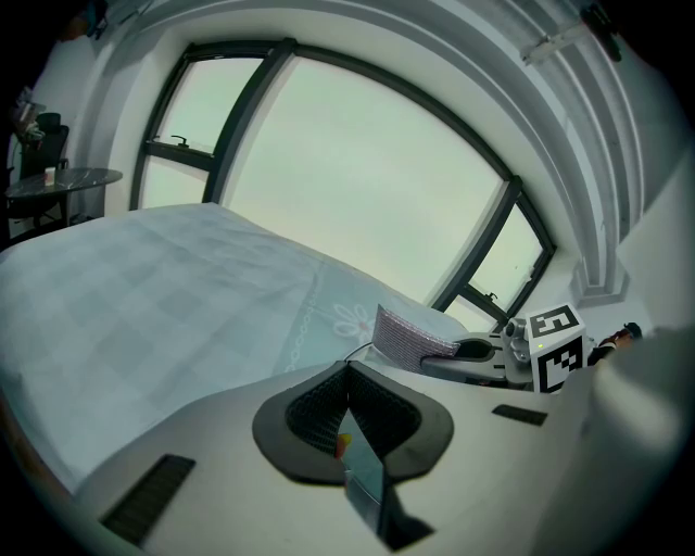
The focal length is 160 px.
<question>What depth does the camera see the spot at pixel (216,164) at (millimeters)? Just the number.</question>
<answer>666</answer>
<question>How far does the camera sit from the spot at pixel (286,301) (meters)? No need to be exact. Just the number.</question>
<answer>0.30</answer>
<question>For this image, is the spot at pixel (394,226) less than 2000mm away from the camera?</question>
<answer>yep</answer>
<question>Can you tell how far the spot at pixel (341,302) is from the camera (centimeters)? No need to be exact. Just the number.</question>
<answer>40</answer>
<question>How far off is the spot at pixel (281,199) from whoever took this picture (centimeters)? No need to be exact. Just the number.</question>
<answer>87</answer>
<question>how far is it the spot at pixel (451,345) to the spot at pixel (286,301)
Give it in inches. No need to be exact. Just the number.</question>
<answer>11</answer>
